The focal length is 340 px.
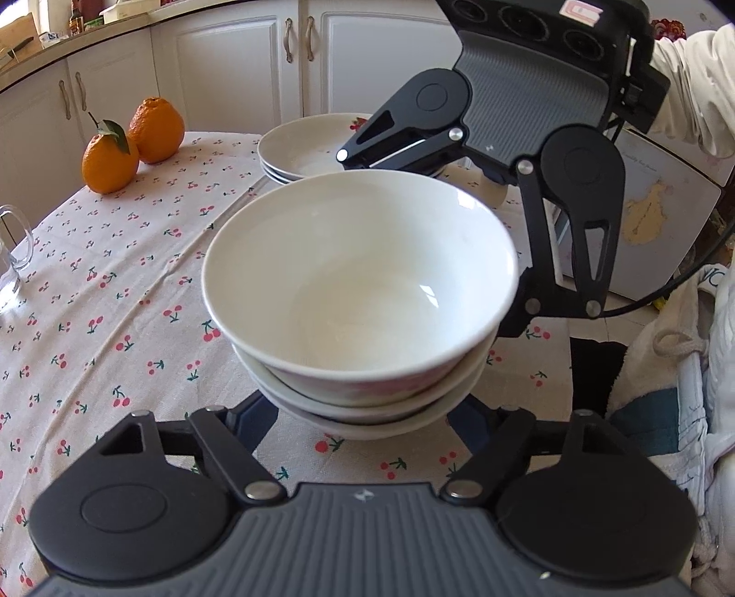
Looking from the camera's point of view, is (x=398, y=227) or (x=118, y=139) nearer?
(x=398, y=227)

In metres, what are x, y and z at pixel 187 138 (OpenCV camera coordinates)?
(-0.267, -0.257, 0.422)

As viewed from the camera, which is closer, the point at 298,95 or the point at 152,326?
the point at 152,326

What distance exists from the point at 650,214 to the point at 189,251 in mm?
1146

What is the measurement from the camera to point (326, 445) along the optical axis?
0.160 m

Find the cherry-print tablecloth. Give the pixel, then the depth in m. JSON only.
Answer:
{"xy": [115, 322], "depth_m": 0.199}

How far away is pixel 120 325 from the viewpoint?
19.7 centimetres

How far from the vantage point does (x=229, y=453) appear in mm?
72

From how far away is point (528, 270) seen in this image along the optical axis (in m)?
0.133

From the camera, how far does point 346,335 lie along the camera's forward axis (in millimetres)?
137

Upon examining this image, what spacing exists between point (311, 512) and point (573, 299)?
0.129 meters

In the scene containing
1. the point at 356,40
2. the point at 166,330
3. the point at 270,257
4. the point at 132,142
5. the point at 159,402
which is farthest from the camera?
the point at 356,40

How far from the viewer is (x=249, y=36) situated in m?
0.730

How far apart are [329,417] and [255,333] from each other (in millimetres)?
40

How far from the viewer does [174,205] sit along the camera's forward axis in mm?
295

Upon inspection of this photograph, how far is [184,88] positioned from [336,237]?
124.1 cm

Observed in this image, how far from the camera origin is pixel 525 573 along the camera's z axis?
0.118 feet

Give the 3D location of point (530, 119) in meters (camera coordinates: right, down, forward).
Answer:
(0.078, -0.088, 0.128)
